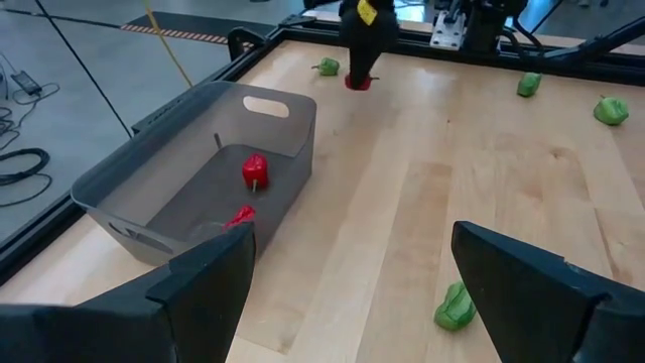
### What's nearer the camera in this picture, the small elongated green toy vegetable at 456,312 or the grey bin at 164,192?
The small elongated green toy vegetable

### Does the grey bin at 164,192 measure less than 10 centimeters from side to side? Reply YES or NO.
NO

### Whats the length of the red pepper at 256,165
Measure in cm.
3.7 centimeters

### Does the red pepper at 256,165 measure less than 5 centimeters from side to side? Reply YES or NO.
YES

